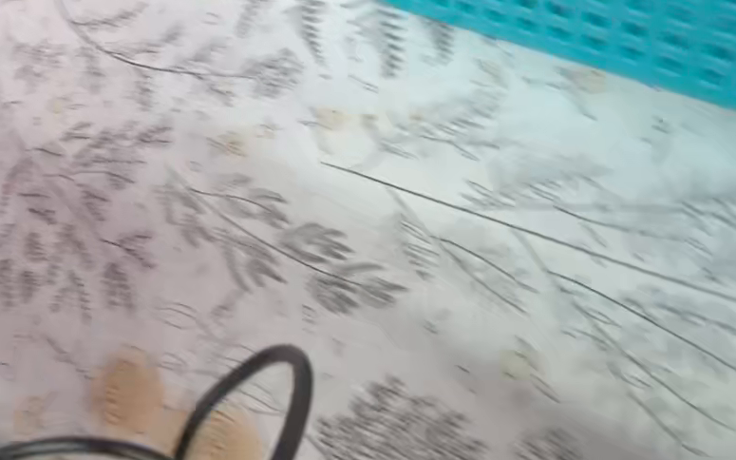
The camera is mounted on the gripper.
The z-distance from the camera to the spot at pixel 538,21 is 22.2 cm.
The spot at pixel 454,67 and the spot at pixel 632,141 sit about 6.3 cm from each other.
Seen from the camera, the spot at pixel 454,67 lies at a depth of 25.2 cm.
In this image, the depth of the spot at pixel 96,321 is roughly 23.0 cm.
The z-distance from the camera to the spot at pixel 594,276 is 21.2 cm.
